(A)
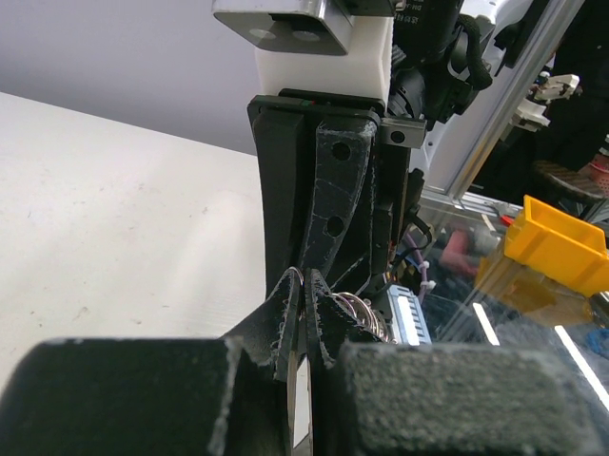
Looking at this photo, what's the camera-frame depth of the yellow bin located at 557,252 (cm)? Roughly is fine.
The depth is 60 cm.

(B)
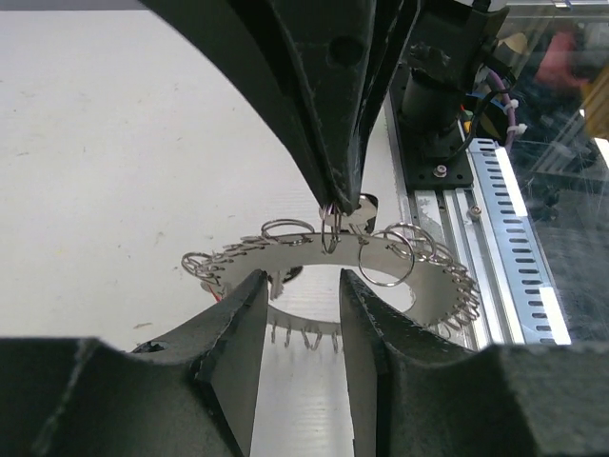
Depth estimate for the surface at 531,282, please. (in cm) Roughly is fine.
About 34 cm.

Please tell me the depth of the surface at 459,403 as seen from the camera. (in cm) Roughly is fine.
About 4 cm.

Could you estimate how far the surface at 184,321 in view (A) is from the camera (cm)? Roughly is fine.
I'd estimate 36 cm.

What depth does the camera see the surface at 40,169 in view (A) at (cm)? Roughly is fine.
That's 48 cm.

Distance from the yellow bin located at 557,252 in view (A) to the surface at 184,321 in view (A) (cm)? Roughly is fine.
The distance is about 58 cm.

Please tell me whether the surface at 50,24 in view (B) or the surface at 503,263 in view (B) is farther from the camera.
My answer is the surface at 50,24 in view (B).

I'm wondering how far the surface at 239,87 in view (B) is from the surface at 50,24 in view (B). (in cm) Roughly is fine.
Straight line: 64 cm.

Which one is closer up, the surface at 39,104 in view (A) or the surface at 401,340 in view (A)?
The surface at 401,340 in view (A) is nearer.

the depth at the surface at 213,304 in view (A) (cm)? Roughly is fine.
It's roughly 39 cm from the lens.

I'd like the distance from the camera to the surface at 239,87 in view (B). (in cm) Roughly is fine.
Roughly 10 cm from the viewpoint.

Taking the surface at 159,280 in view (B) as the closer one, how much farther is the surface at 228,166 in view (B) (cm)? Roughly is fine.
7 cm farther.

